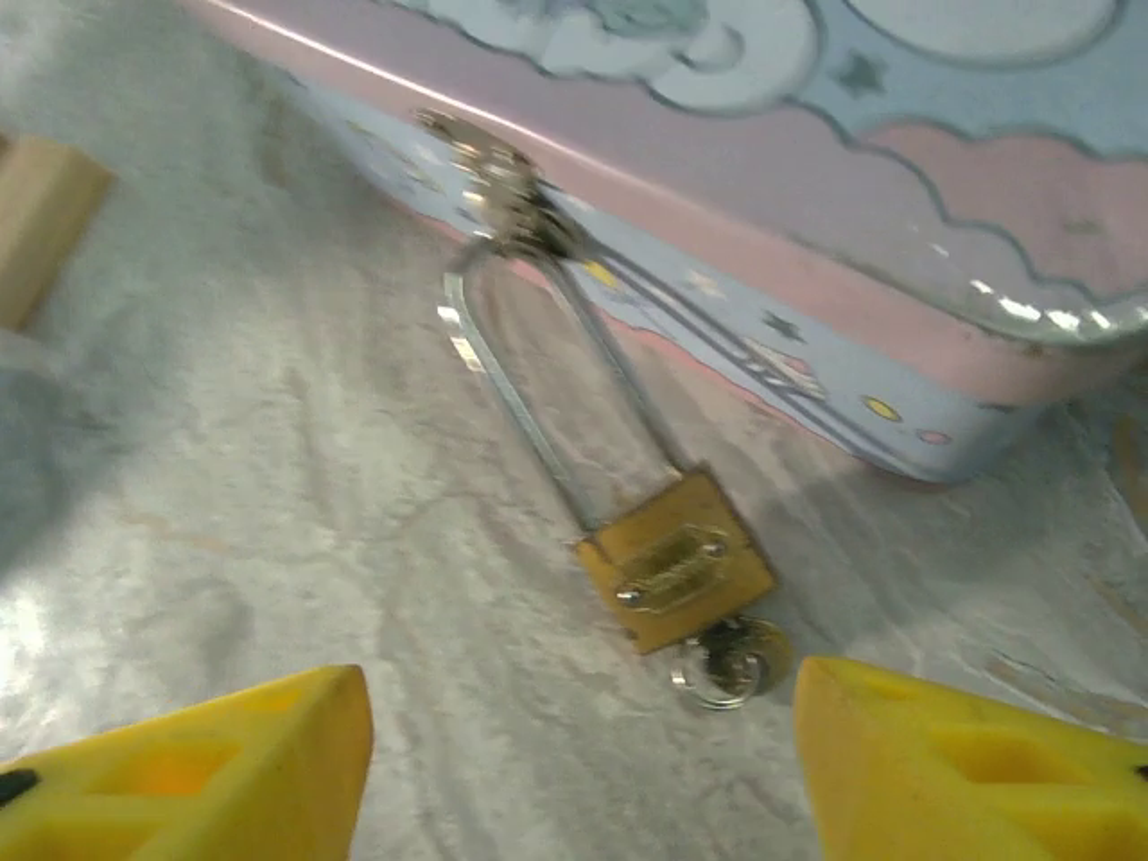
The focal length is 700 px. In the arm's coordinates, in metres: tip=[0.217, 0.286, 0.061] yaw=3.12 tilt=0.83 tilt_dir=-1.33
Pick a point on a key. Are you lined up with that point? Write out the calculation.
Key: pixel (727, 664)
Spot straight below the gripper: (650, 693)
Error right in the image ≈ 0.015 m
Error up in the image ≈ 0.005 m
Image right, in the arm's axes = (cos(yaw), sin(yaw)) = (cos(3.12), sin(3.12)) = (-1.000, 0.022)
Image up, in the arm's axes = (-sin(yaw), cos(yaw)) = (-0.022, -1.000)
Move = error right × image right + error up × image up = 0.015 × (-1.000, 0.022) + 0.005 × (-0.022, -1.000) = (-0.015, -0.005) m
Goal = tip + move = (0.217, 0.286) + (-0.015, -0.005) = (0.202, 0.281) m
Length of the move = √((-0.015)² + (-0.005)²) = 0.016 m
Lined up (within 0.02 m)? 0.016 < 0.02, so yes
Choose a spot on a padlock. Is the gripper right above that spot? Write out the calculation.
Padlock: pixel (678, 560)
Spot straight below the gripper: (650, 693)
Error right in the image ≈ 0.010 m
Error up in the image ≈ 0.022 m
Image right, in the arm's axes = (cos(yaw), sin(yaw)) = (cos(3.12), sin(3.12)) = (-1.000, 0.022)
Image up, in the arm's axes = (-sin(yaw), cos(yaw)) = (-0.022, -1.000)
Move = error right × image right + error up × image up = 0.010 × (-1.000, 0.022) + 0.022 × (-0.022, -1.000) = (-0.010, -0.022) m
Goal = tip + move = (0.217, 0.286) + (-0.010, -0.022) = (0.207, 0.264) m
Length of the move = √((-0.010)² + (-0.022)²) = 0.024 m
Lined up (within 0.02 m)? 0.024 ≥ 0.02, so no
